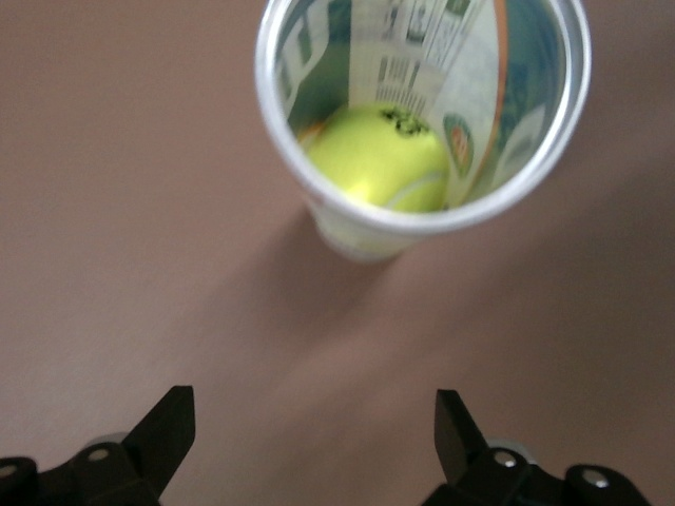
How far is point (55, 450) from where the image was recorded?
0.290 metres

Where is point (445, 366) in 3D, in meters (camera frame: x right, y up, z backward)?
(0.075, -0.078, -0.291)

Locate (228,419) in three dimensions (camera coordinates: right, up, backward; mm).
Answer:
(-80, -115, -291)

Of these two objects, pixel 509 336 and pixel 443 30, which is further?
pixel 509 336

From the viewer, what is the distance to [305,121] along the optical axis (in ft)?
0.548

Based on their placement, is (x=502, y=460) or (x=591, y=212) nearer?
(x=502, y=460)

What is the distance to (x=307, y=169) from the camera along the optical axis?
4.78 inches

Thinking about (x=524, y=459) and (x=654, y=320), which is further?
(x=654, y=320)

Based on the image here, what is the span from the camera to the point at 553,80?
4.63 inches

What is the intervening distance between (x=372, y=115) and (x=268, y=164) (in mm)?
139

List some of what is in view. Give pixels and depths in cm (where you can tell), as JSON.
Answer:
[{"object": "clear printed can", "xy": [422, 222]}, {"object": "yellow-green tennis ball", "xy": [379, 158], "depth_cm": 17.6}]

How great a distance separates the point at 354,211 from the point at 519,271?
8.40 inches

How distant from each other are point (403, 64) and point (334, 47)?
3.0cm

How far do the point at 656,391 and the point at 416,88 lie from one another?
11.14 inches

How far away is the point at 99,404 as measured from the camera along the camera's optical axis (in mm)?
292

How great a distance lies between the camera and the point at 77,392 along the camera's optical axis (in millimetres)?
292

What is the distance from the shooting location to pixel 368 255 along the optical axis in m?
0.267

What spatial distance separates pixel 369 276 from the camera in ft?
0.969
